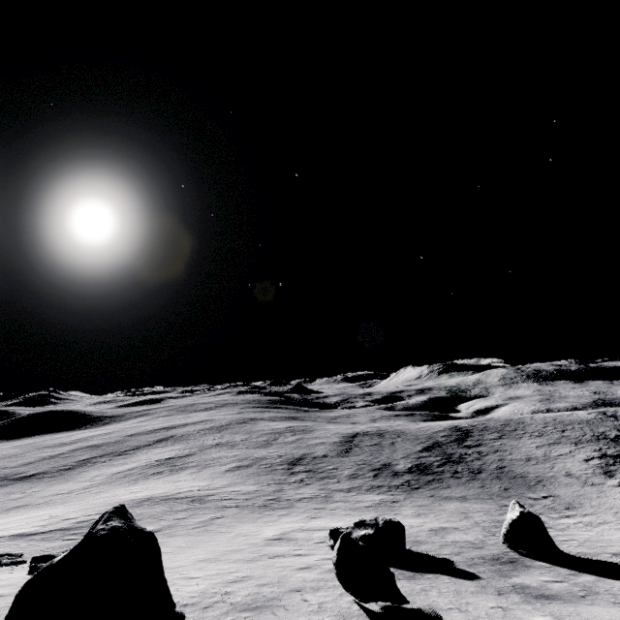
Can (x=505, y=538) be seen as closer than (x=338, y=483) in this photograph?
Yes

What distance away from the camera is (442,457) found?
40906 mm

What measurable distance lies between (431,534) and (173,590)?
15.2m

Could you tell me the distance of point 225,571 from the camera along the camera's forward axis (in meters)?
11.7

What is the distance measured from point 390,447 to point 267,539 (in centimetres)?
3478

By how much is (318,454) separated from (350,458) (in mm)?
5098

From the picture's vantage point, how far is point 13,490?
145 feet

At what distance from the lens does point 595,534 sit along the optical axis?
63.4 ft

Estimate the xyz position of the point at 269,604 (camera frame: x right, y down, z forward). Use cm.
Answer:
(-113, 832, 874)

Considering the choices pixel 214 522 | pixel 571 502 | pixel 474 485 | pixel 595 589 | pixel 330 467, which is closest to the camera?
pixel 595 589

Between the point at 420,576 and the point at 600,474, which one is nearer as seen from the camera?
the point at 420,576

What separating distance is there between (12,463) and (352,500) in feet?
239

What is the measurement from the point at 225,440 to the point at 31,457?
42561 mm

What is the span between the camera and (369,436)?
54.9m

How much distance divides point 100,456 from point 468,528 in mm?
66196

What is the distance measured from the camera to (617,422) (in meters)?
51.4

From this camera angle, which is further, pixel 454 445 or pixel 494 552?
pixel 454 445

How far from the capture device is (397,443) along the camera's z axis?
4919 cm

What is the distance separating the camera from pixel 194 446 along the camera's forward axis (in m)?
59.5

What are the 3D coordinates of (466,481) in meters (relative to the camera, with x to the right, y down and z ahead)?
(16.45, 18.08, 32.59)

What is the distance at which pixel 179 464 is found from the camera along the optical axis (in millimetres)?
46312

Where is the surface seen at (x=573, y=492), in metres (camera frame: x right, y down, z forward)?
(24.55, 16.98, 28.83)

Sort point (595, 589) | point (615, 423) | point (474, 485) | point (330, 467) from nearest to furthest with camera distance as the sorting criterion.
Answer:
1. point (595, 589)
2. point (474, 485)
3. point (330, 467)
4. point (615, 423)
